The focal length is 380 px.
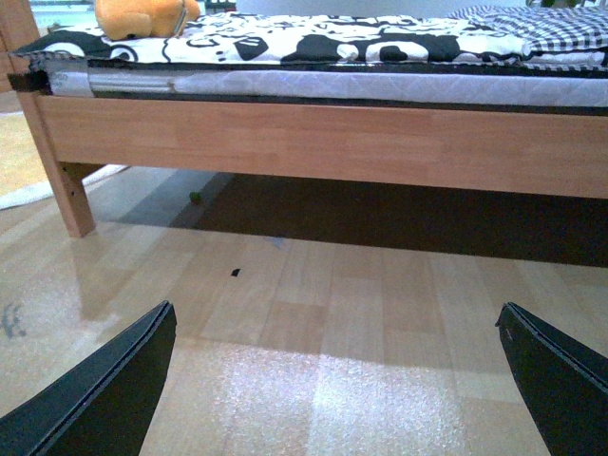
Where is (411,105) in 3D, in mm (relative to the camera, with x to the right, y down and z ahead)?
(236, -276, 824)

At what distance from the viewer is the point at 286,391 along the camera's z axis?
684 millimetres

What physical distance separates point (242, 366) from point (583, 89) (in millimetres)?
875

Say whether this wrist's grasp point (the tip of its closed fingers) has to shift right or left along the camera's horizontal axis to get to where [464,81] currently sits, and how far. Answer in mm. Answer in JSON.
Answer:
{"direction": "right", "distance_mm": 326}

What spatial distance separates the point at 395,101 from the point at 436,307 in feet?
1.57

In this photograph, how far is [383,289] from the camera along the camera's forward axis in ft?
3.04

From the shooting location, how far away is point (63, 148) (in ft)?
3.25

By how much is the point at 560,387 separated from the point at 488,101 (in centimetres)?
84.4

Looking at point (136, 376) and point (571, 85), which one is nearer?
point (136, 376)

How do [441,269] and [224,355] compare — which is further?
[441,269]

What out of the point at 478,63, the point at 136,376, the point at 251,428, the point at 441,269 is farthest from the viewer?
the point at 441,269

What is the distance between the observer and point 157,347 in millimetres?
89

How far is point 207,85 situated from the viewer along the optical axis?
2.865 ft

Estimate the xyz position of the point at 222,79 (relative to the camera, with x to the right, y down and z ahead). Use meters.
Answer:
(-0.186, -0.350, 0.861)

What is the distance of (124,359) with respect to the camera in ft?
0.25

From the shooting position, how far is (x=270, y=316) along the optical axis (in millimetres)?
855

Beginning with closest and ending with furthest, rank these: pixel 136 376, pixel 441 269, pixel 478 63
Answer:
pixel 136 376
pixel 478 63
pixel 441 269

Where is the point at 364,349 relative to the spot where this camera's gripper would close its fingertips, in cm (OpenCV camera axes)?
(11.6, 21.9, 67.8)

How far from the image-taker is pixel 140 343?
8.2 cm

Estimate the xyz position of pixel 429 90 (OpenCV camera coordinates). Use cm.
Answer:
(26.8, -30.1, 80.0)

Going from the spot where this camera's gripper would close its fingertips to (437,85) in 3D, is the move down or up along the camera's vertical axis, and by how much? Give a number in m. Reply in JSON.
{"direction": "up", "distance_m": 0.331}

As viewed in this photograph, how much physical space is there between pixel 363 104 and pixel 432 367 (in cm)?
57.2

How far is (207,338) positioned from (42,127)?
27.69 inches

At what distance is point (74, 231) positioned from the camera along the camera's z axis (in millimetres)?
1107

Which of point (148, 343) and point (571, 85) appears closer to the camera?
point (148, 343)

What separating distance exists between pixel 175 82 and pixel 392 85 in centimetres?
50.0

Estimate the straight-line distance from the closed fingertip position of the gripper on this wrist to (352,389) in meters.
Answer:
0.66
